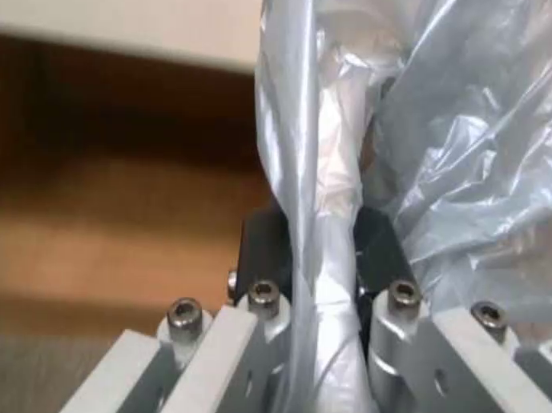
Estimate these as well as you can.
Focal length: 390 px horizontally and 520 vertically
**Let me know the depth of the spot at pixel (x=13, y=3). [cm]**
25.3 cm.

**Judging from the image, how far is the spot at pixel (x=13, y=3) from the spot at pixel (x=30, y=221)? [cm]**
24.7 cm.

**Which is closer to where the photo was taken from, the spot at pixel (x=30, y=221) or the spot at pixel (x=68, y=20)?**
The spot at pixel (x=68, y=20).

